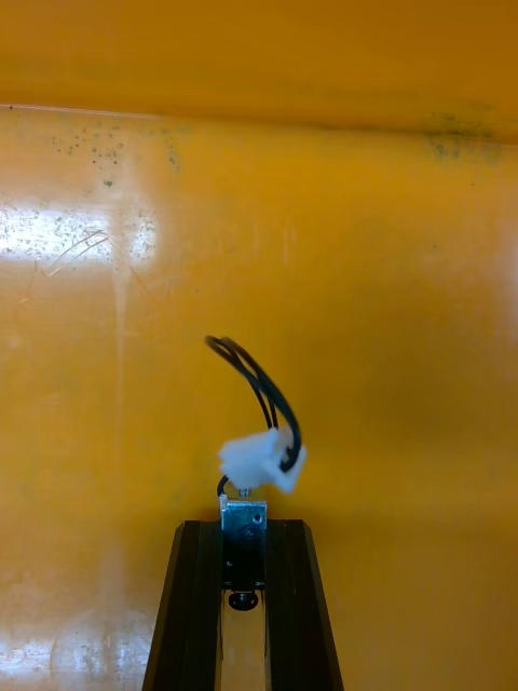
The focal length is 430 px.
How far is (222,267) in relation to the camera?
9.9 centimetres

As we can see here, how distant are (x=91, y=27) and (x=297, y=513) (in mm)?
110

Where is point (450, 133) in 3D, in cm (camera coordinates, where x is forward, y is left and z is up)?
(9.7, -4.7, 4.7)

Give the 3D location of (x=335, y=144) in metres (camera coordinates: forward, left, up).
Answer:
(0.097, -0.020, 0.044)

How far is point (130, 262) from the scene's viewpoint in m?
0.098

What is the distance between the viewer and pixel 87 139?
0.095 meters

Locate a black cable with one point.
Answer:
[262,392]

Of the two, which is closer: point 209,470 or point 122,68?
point 122,68

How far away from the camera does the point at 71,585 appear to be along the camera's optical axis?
105 mm

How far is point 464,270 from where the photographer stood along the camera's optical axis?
0.101 metres

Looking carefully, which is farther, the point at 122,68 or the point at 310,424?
the point at 310,424

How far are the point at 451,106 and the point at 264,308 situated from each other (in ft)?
0.189

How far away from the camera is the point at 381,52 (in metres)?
0.074

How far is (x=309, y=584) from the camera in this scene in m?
0.081

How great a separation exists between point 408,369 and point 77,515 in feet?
0.290

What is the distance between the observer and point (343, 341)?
0.102 m

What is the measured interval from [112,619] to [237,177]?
0.113 m
